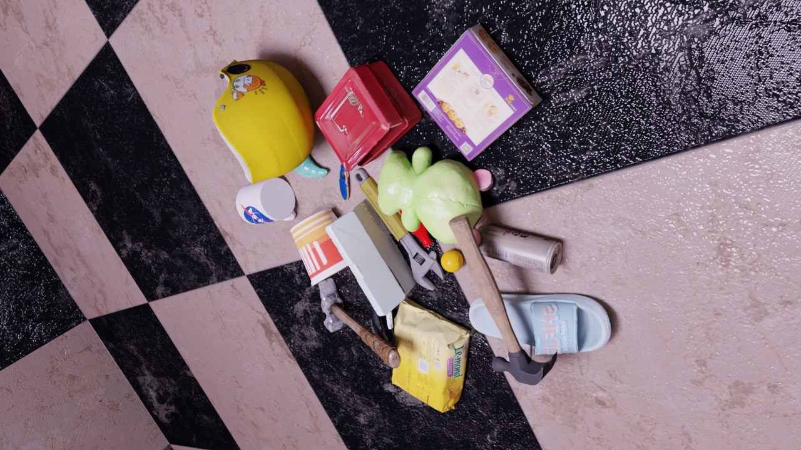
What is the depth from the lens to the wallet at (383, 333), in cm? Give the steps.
Edges: (373, 311), (399, 363)
True size parallel to the image plane ≈ 12.3 cm
Size in pixels = √((399 − 373)² + (363 − 311)²) = 58 px
Focal length ≈ 570 px
Depth = focal length × true size ÷ size in pixels = 570 × 12.3 ÷ 58 = 120.9 cm
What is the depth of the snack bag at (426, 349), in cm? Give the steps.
Edges: (405, 299), (445, 412)
True size parallel to the image plane ≈ 24.8 cm
Size in pixels = √((445 − 405)² + (412 − 299)²) = 120 px
Depth = focal length × true size ÷ size in pixels = 570 × 24.8 ÷ 120 = 117.8 cm
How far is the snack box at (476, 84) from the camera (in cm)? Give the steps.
Edges: (443, 55), (506, 131)
True size parallel to the image plane ≈ 14.6 cm
Size in pixels = √((506 − 443)² + (131 − 55)²) = 99 px
Depth = focal length × true size ÷ size in pixels = 570 × 14.6 ÷ 99 = 84.1 cm
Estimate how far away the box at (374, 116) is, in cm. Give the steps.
Edges: (327, 141), (401, 85)
True size parallel to the image plane ≈ 15.8 cm
Size in pixels = √((401 − 327)² + (141 − 85)²) = 93 px
Depth = focal length × true size ÷ size in pixels = 570 × 15.8 ÷ 93 = 96.8 cm
